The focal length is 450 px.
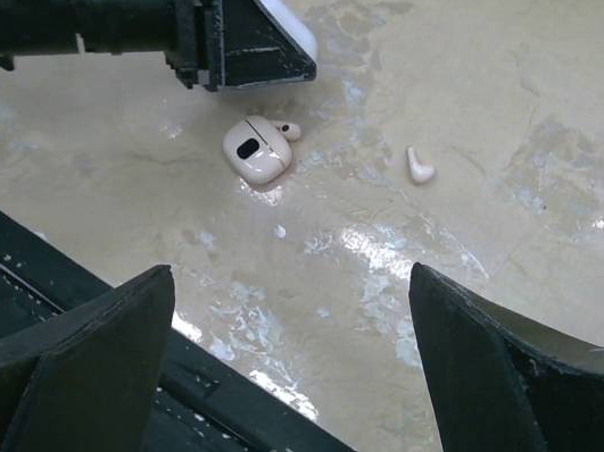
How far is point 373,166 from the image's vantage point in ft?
1.18

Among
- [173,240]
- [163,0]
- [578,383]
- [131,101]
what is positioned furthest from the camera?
[131,101]

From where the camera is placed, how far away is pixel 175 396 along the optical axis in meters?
0.33

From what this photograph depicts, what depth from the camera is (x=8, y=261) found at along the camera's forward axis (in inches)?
14.42

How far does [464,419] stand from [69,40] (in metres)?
0.27

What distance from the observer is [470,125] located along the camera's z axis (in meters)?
0.36

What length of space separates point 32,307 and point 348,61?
33.0 centimetres

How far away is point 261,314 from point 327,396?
7.7 cm

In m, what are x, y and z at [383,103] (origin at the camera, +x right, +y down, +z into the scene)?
(0.067, -0.101, 0.369)

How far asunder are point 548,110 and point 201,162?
284 millimetres

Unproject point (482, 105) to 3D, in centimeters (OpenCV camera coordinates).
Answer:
(14.7, -9.8, 36.2)

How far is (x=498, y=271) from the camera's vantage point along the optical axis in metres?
0.33

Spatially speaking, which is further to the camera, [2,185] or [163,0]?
[2,185]

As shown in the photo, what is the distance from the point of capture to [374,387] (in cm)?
32.5

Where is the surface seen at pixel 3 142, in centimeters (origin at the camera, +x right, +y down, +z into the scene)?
(-26.6, -7.5, 39.0)

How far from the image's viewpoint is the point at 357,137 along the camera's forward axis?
36.5 cm

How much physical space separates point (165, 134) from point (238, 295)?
152mm

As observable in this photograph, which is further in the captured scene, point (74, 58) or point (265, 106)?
point (74, 58)

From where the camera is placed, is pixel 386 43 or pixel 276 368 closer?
pixel 276 368

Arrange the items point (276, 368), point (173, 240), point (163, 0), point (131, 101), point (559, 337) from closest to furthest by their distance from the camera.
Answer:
point (559, 337), point (163, 0), point (276, 368), point (173, 240), point (131, 101)

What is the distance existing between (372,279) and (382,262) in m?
0.01

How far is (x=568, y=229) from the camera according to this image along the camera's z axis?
0.34 meters

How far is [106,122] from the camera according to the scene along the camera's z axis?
1.266 ft
